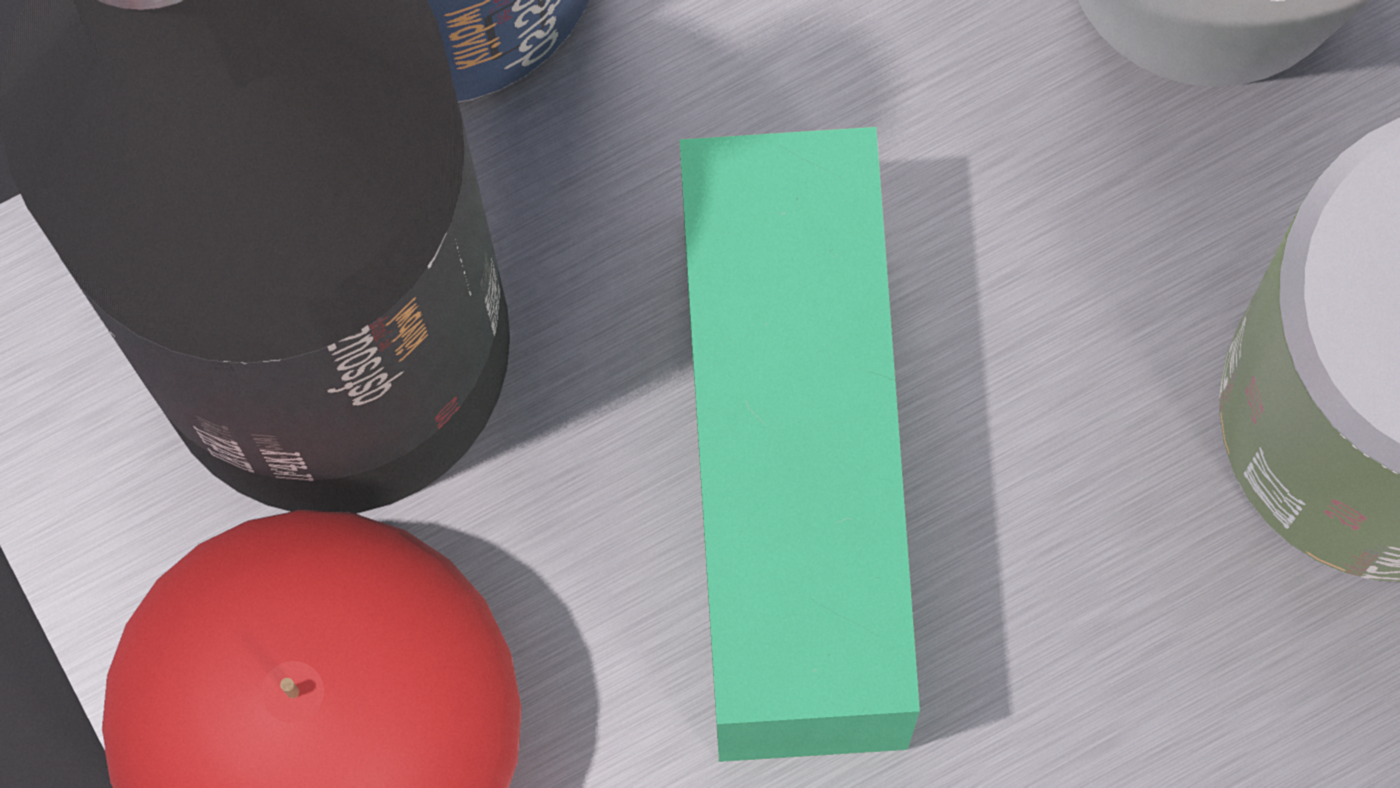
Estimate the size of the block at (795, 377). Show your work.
Real size: about 12.8 cm
Edge pixels: (780, 133), (820, 755)
Apparent size = sqrt((820 - 780)^2 + (755 - 133)^2) = 623 px
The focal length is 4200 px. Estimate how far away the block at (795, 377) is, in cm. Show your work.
Distance from the camera = focal length * real size / apparent size = 4200 * 12.8 / 623 = 86.3 cm
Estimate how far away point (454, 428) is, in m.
0.856
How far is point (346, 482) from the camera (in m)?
0.848
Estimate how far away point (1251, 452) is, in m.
0.849
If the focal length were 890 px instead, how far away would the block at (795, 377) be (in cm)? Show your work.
Distance from the camera = focal length * real size / apparent size = 890 * 12.8 / 623 = 18.3 cm
